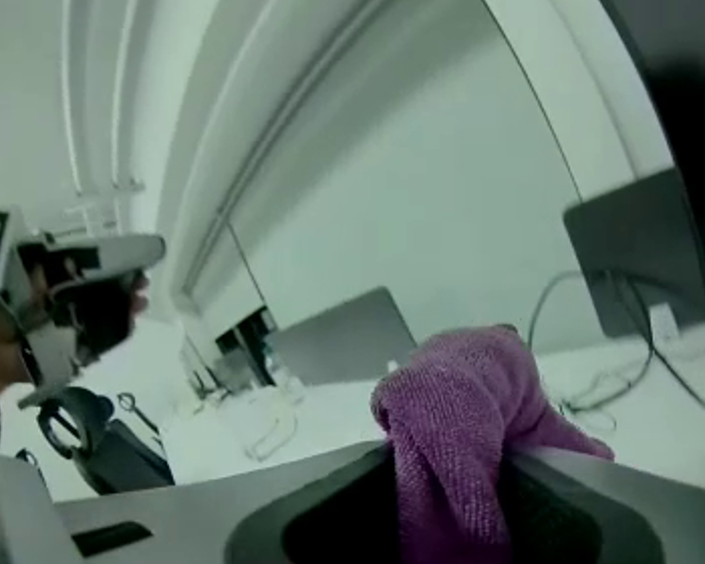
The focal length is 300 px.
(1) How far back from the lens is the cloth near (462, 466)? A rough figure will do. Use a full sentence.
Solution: The cloth near (462, 466) has a depth from the camera of 7 cm.
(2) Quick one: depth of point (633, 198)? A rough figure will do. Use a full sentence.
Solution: From where the picture was taken, point (633, 198) is about 29 cm away.
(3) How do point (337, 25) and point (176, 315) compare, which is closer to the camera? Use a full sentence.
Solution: Of point (337, 25) and point (176, 315), nearest the camera position is point (337, 25).
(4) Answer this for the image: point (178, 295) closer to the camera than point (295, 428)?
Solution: No
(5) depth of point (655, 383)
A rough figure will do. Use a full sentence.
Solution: The depth of point (655, 383) is 25 cm.
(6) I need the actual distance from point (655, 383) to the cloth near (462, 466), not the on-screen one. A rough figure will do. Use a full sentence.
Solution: The straight-line distance between point (655, 383) and the cloth near (462, 466) is 40 cm.
